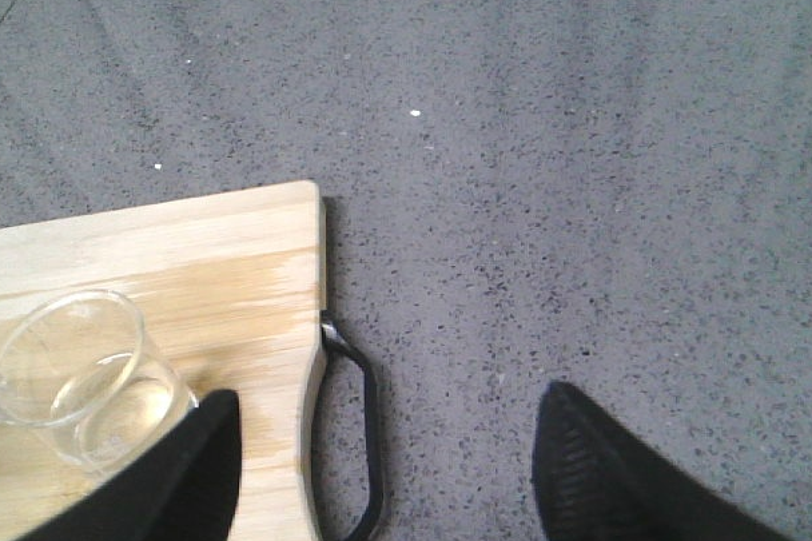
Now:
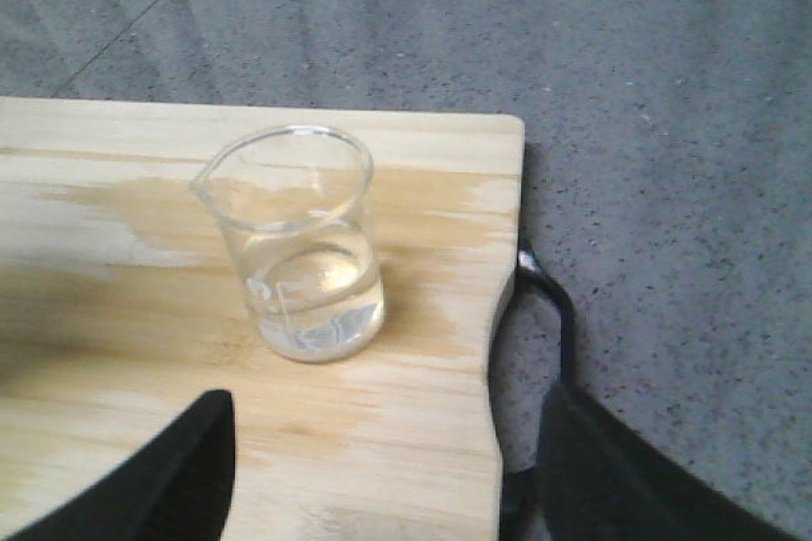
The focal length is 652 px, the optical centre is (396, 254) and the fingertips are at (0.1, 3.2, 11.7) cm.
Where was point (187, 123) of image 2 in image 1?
out of view
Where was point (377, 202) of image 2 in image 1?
[188, 305]
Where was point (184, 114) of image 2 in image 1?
out of view
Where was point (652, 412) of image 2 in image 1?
[447, 450]
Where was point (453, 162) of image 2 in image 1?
[257, 244]
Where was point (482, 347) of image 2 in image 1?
[296, 437]
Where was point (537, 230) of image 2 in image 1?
[345, 289]
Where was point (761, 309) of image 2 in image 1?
[530, 327]
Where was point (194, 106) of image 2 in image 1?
[1, 230]
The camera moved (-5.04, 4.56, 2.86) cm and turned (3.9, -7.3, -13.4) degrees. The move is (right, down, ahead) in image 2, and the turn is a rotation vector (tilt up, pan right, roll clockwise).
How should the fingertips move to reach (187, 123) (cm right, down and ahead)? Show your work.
In image 1: out of view, so can't triangulate
Depth: about 32.2 cm
Right of the camera = (x - centre x) * depth / focal length = (187 - 396) * 32.2 / 652 = -10.3 cm
Down from the camera = (y - centre y) * depth / focal length = (123 - 254) * 32.2 / 652 = -6.5 cm
Offset = (right, down, depth) - fingertips = (-10.3, -6.5, 32.2) - (0.1, 3.2, 11.7) = (-10.4, -9.7, 20.5) cm
Between the fingers? no
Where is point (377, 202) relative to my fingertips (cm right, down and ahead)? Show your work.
In image 1: (188, 305)
Lens distortion: small
Without the rotation = (188, 305) rotated by (-3.9, 7.3, 13.4) degrees = (264, 308)
Shift in x = 264 - 377 = -113 px
Pixels from centre = 264 - 396 = -132 px
Depth = (focal length * move right - pixels from centre * move ahead) / shift = (652 * (-5.04) - (-132) * 2.86) / (-113) = (-3286.08 - (-377.52)) / (-113) = -2908.56 / (-113) = 25.7 cm
Right of the camera = (x - centre x) * depth / focal length = (377 - 396) * 25.7 / 652 = -0.7 cm
Down from the camera = (y - centre y) * depth / focal length = (202 - 254) * 25.7 / 652 = -2.0 cm
Offset = (right, down, depth) - fingertips = (-0.7, -2.0, 25.7) - (0.1, 3.2, 11.7) = (-0.8, -5.2, 14.0) cm
Between the fingers? no
